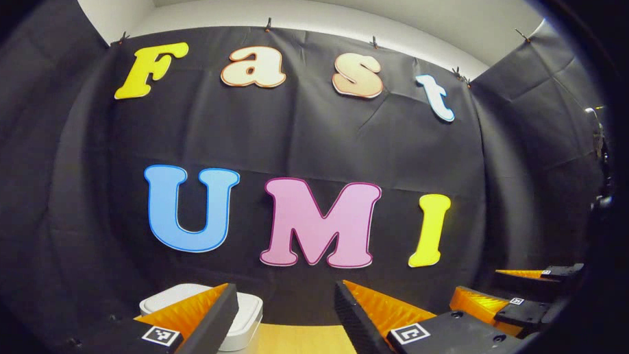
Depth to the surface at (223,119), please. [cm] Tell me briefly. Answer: In this image, the depth of the surface at (223,119) is roughly 64.6 centimetres.
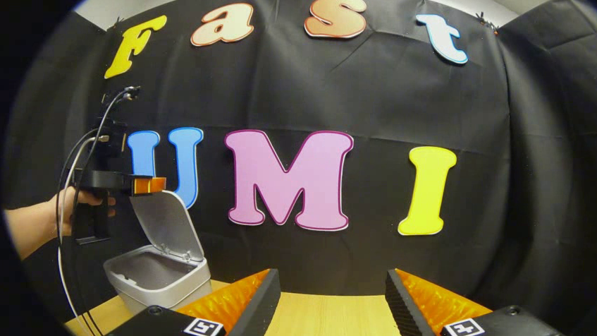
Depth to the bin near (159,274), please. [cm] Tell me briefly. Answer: In this image, the depth of the bin near (159,274) is roughly 43.8 centimetres.
